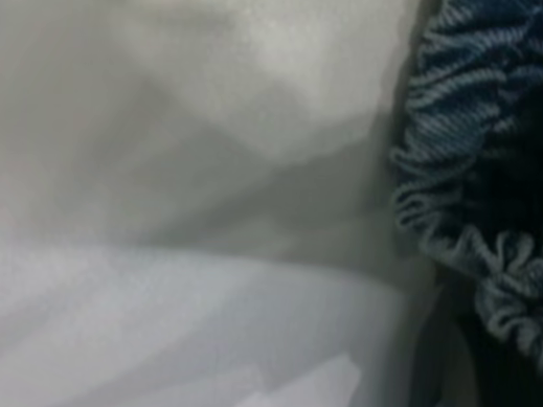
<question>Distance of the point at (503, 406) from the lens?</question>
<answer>Close to 9.3 centimetres.</answer>
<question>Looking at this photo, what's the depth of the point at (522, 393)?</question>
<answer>It's 9.7 centimetres away.</answer>
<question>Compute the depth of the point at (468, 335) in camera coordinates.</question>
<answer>That's 11.7 centimetres.</answer>
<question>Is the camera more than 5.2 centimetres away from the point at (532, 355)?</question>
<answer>Yes.</answer>
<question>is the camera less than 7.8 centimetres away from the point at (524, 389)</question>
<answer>No.</answer>
